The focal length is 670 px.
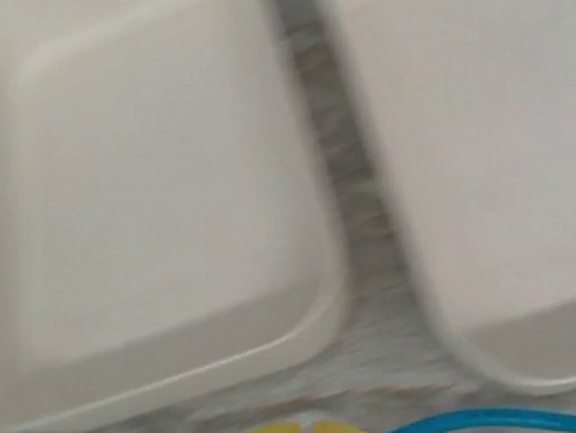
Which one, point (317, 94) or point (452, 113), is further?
point (317, 94)

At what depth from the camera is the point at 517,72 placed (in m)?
0.454

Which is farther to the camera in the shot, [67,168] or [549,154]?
[67,168]

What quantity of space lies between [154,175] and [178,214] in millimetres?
42

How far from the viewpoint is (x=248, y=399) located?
42.1 cm

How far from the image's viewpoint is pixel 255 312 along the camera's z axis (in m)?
0.438

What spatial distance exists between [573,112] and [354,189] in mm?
150

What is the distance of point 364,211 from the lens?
450mm

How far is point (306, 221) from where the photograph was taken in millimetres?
452

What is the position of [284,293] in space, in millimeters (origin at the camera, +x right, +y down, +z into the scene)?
(-2, 50, 437)

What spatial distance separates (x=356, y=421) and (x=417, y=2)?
0.307 m

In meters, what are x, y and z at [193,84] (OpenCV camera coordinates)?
(-0.075, -0.105, 0.534)

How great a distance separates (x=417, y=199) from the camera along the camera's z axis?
43.3cm

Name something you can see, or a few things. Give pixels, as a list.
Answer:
- blue cable (561, 427)

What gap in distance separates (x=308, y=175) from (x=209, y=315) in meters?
0.123

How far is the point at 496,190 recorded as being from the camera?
424 millimetres

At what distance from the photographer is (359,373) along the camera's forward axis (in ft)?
1.336
